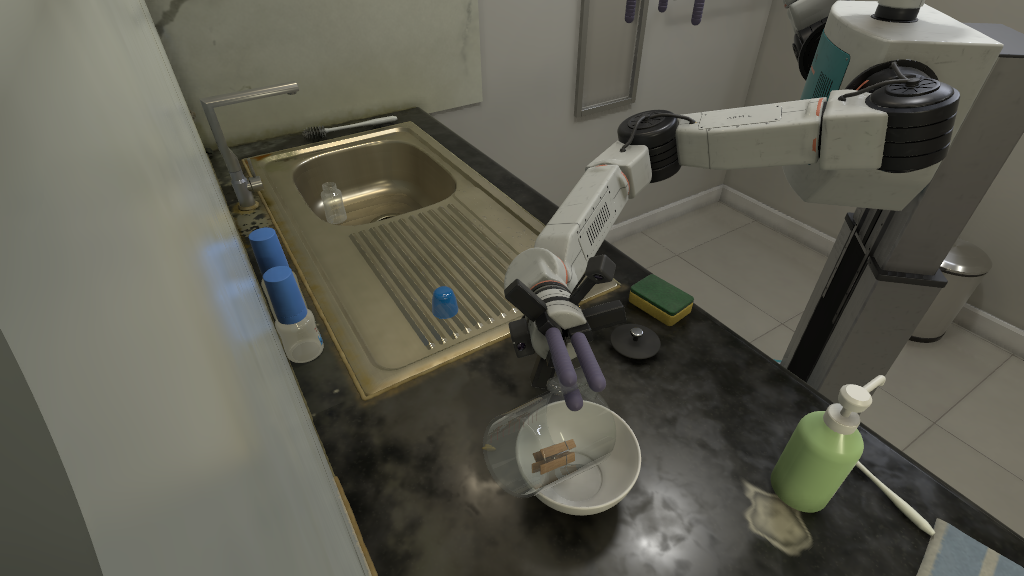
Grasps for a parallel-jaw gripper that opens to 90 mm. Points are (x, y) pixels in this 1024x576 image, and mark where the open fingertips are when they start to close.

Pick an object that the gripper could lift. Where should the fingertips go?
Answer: [[815, 399], [876, 419]]

